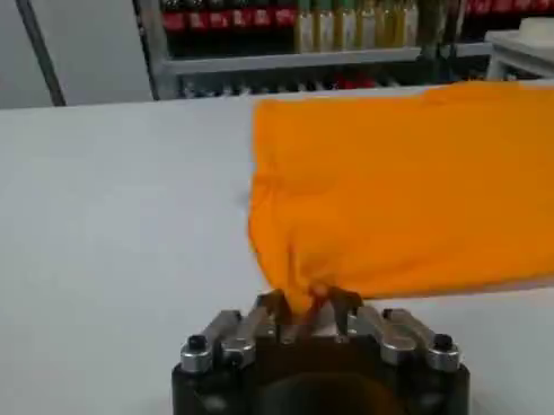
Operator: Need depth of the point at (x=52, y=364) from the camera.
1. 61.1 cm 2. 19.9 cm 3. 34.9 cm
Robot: 2.
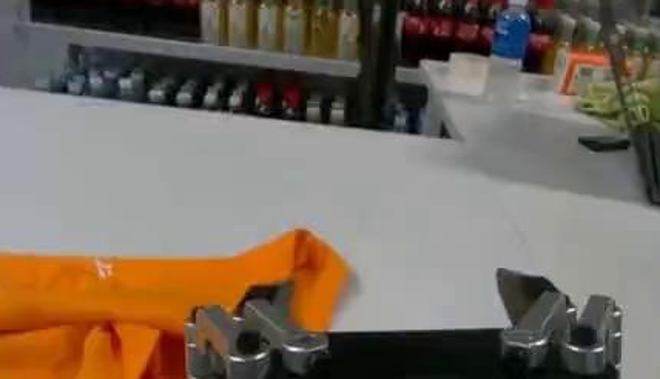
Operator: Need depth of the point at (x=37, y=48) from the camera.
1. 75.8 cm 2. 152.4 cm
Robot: 2.
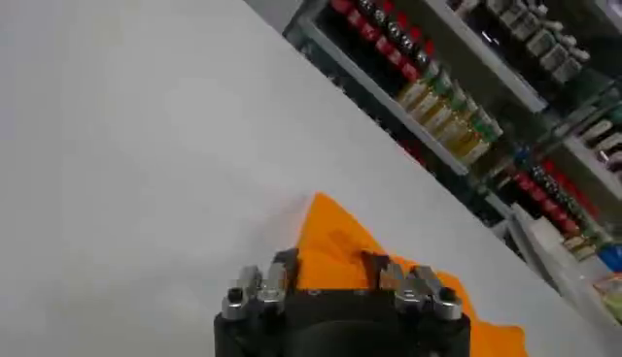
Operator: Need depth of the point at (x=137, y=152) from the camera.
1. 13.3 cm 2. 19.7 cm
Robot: 2.
